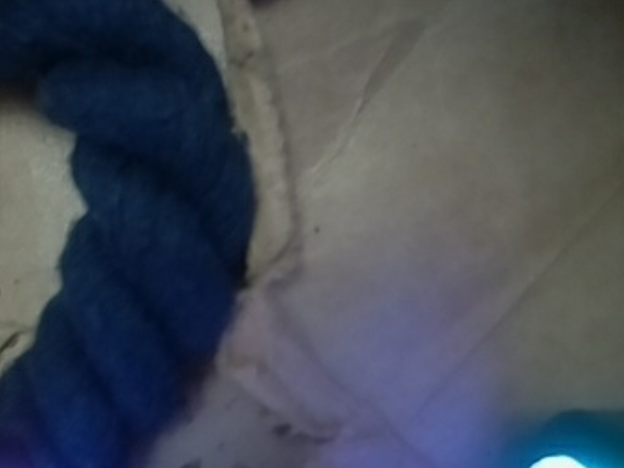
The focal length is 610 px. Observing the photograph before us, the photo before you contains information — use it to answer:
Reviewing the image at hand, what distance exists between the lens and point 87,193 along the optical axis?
0.06 m

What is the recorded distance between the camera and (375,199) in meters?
0.07

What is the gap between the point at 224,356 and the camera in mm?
68

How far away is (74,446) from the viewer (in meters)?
0.06

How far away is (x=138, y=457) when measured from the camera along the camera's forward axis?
2.67 inches

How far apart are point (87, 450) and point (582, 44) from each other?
73 millimetres

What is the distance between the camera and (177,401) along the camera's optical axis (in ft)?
0.22

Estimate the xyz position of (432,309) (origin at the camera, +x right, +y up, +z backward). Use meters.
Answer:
(0.014, -0.009, -0.071)

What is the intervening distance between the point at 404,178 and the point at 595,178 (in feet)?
0.07

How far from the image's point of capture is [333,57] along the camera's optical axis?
0.231 feet

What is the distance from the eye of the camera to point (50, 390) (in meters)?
0.06

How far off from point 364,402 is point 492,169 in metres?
0.03

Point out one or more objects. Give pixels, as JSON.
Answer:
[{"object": "blue rope", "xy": [140, 256]}]

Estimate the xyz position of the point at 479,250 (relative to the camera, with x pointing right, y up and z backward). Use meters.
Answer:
(0.019, -0.002, -0.071)

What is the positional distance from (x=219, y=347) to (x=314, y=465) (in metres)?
0.02
